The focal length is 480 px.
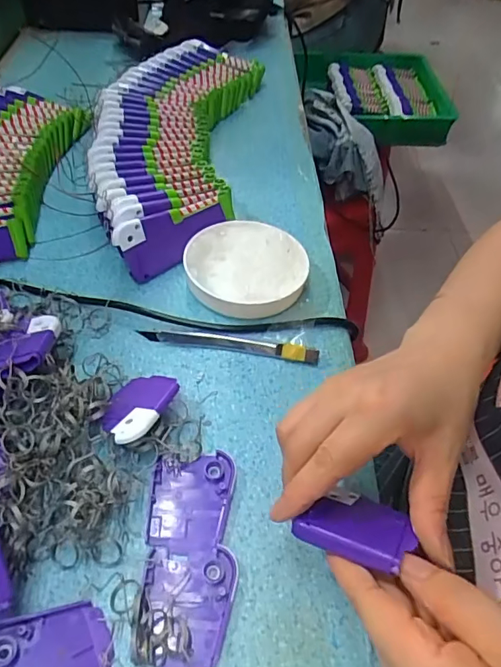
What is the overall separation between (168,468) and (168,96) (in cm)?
45.2

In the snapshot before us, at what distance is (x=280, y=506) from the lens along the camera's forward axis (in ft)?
0.851

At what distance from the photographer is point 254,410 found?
13.99 inches

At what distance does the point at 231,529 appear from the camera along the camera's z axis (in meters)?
0.300

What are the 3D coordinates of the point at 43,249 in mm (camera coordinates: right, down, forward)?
(-190, -77, 438)

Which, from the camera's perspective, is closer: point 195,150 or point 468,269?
point 468,269

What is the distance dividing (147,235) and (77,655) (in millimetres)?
300

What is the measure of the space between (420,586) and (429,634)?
0.073 ft

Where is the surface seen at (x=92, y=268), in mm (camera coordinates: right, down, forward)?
(-143, -59, 431)

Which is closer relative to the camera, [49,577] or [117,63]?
[49,577]

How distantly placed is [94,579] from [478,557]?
0.225 m

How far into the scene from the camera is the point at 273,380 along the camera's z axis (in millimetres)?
370

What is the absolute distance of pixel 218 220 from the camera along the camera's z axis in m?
0.448

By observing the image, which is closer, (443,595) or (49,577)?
(443,595)

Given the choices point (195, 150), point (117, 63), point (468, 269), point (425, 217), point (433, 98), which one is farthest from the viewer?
point (425, 217)

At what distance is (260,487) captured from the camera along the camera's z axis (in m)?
0.318

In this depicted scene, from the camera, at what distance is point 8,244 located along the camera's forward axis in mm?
426

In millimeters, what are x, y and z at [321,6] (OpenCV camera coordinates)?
(194, -895, 1304)

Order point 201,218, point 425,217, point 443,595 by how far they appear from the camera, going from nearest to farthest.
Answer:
point 443,595 < point 201,218 < point 425,217

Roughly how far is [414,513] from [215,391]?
16.3 cm

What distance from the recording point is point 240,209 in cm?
50.3

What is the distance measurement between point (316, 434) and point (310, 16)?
140.5cm

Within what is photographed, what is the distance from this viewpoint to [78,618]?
0.858ft
